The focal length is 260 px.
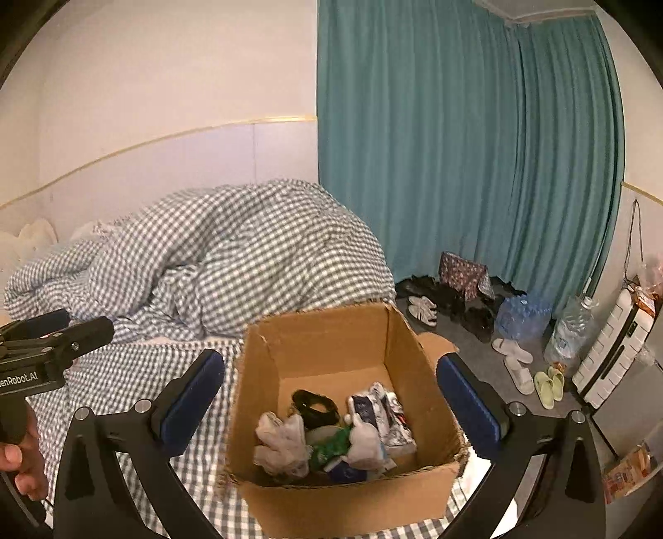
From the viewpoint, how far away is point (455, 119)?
1303mm

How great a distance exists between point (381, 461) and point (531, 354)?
1.502 m

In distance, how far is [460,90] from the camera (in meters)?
1.200

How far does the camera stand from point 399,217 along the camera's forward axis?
63.36 inches

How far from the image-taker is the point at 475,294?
1722 millimetres

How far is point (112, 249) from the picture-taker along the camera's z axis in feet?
1.469

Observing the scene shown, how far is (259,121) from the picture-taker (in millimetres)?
1101

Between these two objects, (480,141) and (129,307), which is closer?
(129,307)

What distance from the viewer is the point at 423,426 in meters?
0.286

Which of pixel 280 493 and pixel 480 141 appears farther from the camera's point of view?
pixel 480 141

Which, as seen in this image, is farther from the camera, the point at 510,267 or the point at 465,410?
the point at 510,267

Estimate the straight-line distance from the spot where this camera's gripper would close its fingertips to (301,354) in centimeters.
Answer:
33.5

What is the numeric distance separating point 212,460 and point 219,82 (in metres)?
1.510

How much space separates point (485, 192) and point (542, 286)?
34.58 inches

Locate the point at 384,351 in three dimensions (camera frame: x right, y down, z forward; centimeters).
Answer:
(9.9, 13.7, 46.0)

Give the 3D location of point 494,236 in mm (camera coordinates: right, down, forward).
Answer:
(1340, -341, 1782)

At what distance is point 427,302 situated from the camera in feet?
5.378

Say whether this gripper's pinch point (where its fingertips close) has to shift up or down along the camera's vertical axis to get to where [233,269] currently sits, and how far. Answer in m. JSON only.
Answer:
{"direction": "up", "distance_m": 0.054}

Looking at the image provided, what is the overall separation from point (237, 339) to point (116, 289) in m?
0.355

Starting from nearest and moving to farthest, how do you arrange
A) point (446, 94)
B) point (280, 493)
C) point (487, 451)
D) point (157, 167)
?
point (487, 451) < point (280, 493) < point (157, 167) < point (446, 94)

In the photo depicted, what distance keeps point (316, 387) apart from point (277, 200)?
17.58 inches

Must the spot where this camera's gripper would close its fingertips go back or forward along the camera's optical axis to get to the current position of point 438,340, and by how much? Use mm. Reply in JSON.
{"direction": "forward", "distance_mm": 184}

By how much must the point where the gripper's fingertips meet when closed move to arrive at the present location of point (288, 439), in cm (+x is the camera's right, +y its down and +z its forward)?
(-6.0, 18.3, 16.6)

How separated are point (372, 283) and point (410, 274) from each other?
1337 mm

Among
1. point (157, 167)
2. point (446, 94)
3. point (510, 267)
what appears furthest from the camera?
point (510, 267)

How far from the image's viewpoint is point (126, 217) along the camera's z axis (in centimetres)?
92.0

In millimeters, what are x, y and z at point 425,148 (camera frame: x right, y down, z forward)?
(591, -817, 1390)
